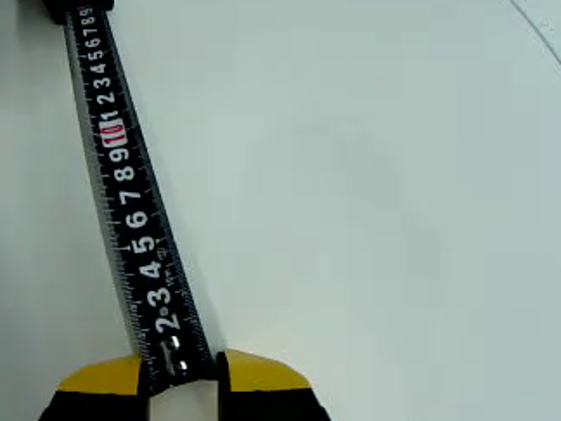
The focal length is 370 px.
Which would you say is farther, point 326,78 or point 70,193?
point 326,78

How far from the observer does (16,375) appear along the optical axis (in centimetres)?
10.7

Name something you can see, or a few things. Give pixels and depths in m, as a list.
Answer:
- blade (128, 187): 0.129 m

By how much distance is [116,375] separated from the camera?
0.09 m

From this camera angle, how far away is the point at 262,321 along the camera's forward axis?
5.43 inches

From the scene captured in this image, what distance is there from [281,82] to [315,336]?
12.0 cm

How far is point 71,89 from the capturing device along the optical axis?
152 millimetres

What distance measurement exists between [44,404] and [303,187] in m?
0.14

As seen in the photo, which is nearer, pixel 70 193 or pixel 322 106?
pixel 70 193

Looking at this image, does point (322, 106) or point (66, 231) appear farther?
point (322, 106)

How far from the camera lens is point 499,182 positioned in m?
0.19

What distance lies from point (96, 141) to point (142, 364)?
0.300 ft

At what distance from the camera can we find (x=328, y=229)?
0.511 feet

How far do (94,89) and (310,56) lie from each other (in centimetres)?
11.4

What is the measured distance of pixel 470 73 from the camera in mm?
215

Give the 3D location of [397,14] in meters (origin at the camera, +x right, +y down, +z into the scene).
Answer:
(0.089, -0.129, 0.219)

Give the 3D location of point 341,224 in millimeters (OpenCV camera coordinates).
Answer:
(27, 6, 158)

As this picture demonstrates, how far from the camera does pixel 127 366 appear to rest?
9.2 centimetres
